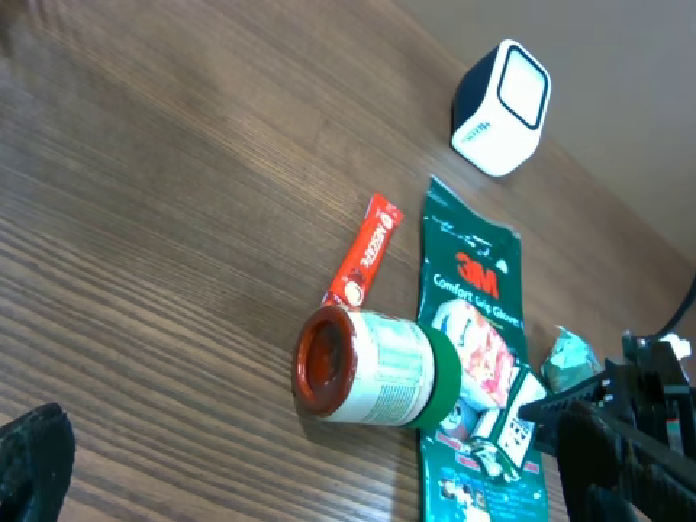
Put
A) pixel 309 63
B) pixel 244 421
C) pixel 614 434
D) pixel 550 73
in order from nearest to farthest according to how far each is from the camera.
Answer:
1. pixel 614 434
2. pixel 244 421
3. pixel 309 63
4. pixel 550 73

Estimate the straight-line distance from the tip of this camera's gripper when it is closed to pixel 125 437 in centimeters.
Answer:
17.2

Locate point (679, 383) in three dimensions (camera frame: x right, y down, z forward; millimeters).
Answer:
(200, 74, 295)

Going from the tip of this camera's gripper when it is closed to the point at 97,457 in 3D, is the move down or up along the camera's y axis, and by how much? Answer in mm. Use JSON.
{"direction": "down", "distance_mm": 59}

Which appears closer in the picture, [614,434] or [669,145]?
[614,434]

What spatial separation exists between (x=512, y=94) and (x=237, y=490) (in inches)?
18.50

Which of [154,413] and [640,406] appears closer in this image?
[154,413]

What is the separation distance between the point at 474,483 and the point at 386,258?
7.07 inches

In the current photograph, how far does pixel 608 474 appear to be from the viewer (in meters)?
0.075

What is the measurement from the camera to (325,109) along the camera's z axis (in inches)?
16.77

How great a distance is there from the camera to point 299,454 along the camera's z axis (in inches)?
10.90

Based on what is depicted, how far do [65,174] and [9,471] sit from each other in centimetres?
23.3

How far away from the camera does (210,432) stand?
25.0cm

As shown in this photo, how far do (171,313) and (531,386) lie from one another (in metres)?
0.281

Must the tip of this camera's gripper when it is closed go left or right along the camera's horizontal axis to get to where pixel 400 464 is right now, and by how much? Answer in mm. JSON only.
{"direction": "right", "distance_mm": 42}

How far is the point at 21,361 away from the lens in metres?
0.208

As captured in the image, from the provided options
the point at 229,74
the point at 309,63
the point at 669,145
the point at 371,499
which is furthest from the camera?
the point at 669,145

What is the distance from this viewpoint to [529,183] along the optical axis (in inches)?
24.54

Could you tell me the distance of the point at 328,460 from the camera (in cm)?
28.7

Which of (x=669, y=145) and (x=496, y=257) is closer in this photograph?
(x=496, y=257)

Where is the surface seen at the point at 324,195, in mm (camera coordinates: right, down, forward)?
(-20, -53, 378)

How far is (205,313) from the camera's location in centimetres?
27.5

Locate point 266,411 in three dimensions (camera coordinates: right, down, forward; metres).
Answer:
(-0.049, 0.089, 0.275)

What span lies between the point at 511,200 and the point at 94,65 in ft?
1.495

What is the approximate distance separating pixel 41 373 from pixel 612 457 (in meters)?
0.232

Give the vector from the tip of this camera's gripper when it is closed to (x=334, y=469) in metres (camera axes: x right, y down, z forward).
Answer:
(-0.002, 0.093, 0.192)

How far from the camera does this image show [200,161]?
1.040 feet
